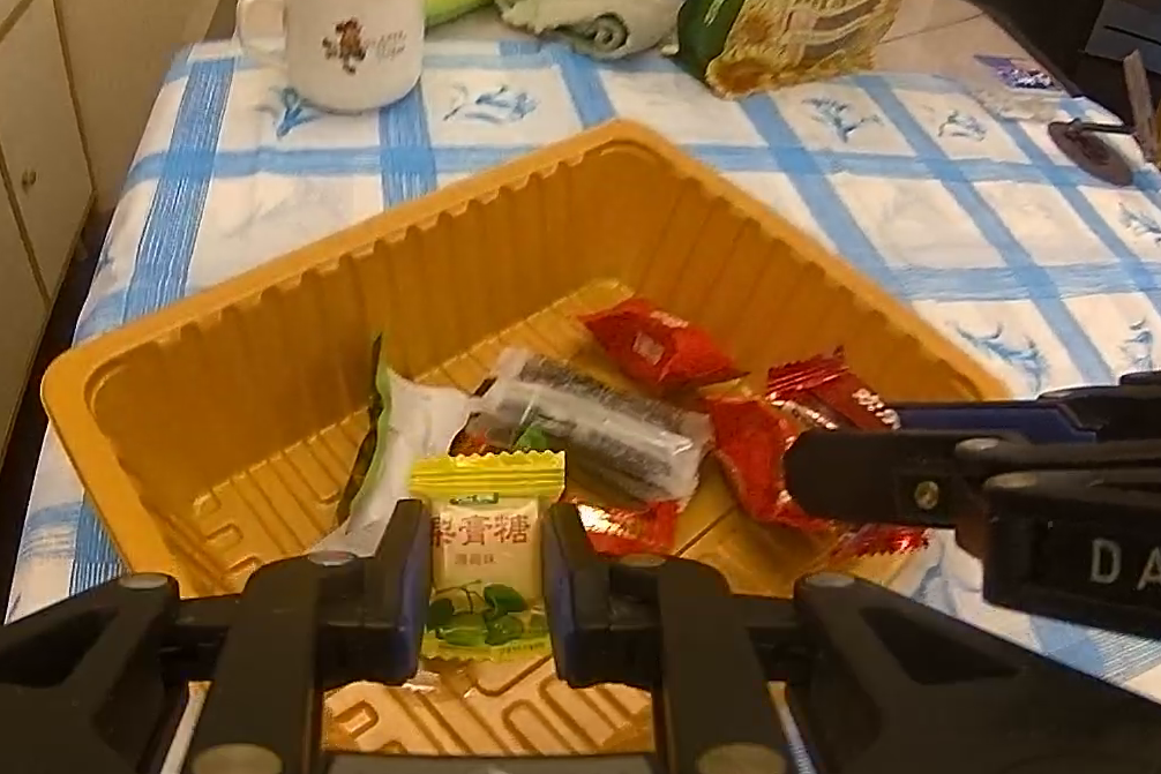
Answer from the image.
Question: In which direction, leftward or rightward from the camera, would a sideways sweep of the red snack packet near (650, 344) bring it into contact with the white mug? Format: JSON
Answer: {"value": "leftward"}

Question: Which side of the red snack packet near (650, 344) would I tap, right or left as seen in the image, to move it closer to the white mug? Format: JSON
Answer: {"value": "right"}

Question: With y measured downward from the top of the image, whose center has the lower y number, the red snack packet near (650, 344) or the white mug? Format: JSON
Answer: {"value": "the white mug"}

